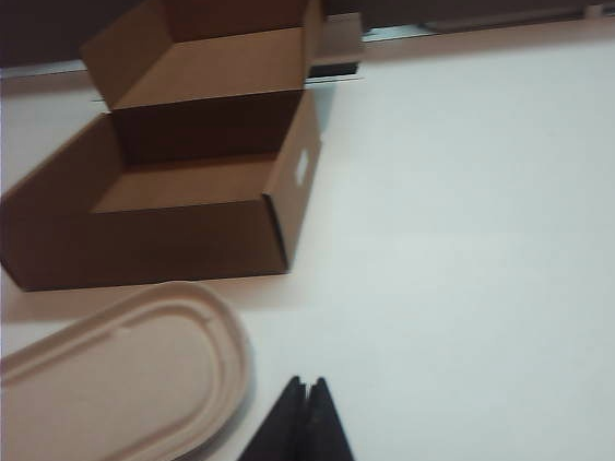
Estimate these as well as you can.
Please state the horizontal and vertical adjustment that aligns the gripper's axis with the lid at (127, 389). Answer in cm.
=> To center the lid at (127, 389) on the tool axis, the gripper moves 11.9 cm to the left and 14.8 cm down.
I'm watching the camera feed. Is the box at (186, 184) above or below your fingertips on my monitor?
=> In the frame, the box at (186, 184) is above the fingertips.
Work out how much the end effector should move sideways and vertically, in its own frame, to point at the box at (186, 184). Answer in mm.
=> The alignment correction needed for the box at (186, 184) in gripper coordinates is 156 mm to the left and 143 mm down.
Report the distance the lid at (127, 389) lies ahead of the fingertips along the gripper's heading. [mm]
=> Around 116 mm forward.
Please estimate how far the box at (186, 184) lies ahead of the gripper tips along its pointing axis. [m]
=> Approx. 0.338 m.
